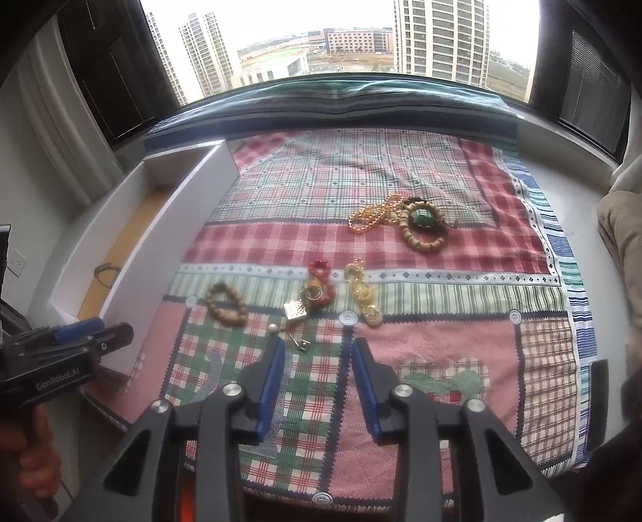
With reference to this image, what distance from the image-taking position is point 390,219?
1.253 feet

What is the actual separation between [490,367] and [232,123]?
2.639ft

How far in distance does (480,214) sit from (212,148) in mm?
549

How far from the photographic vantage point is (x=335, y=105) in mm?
507

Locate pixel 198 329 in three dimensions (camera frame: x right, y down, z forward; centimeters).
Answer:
(-17.4, 7.6, 32.8)

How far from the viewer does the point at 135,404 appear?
27.0cm

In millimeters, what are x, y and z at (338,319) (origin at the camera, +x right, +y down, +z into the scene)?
(27, 52, 309)

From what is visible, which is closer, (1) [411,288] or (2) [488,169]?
(1) [411,288]

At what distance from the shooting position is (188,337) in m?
0.32

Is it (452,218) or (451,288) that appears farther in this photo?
(452,218)

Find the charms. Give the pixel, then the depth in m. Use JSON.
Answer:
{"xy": [299, 311], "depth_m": 0.315}

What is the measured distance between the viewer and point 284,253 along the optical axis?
1.233 feet

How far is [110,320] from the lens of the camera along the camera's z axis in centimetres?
26.1

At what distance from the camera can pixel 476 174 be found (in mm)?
422

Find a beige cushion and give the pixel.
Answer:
(622, 229)

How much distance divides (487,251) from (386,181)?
228 millimetres

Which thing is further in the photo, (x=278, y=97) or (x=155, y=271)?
(x=278, y=97)

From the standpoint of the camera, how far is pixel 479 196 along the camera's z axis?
38.4cm

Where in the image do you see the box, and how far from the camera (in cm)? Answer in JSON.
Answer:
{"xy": [132, 257], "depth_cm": 29.5}

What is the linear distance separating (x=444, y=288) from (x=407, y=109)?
1.565 ft
